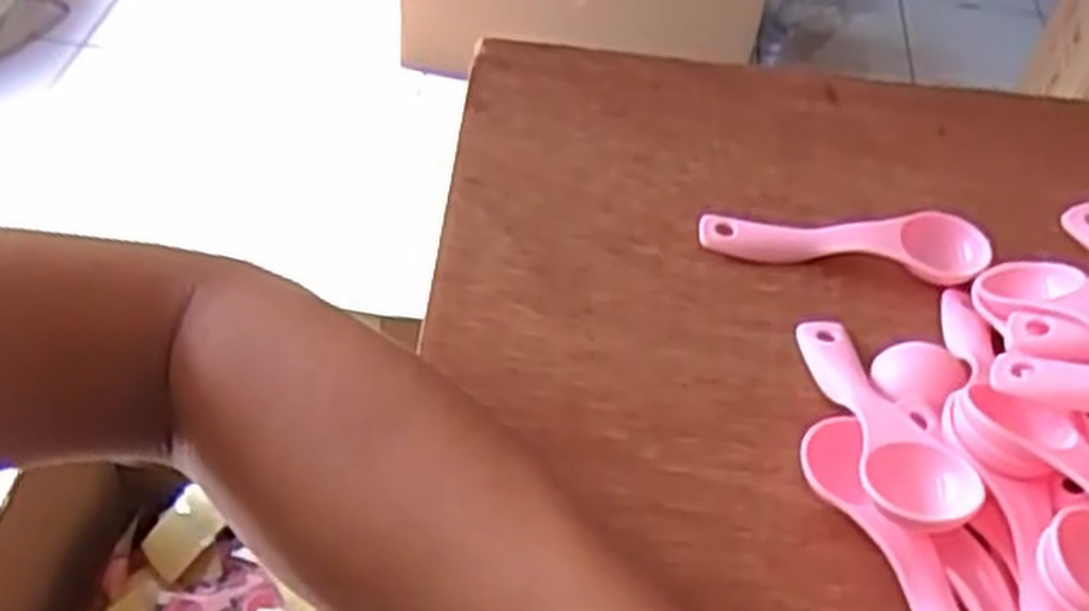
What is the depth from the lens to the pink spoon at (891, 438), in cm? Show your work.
Edges: (795, 330), (970, 519)
True size across the line of sight ≈ 8.8 cm
Apparent size = √((970 − 795)² + (519 − 330)²) = 258 px
Focal length ≈ 1120 px
Depth = focal length × true size / apparent size = 1120 × 8.8 / 258 = 38.2 cm
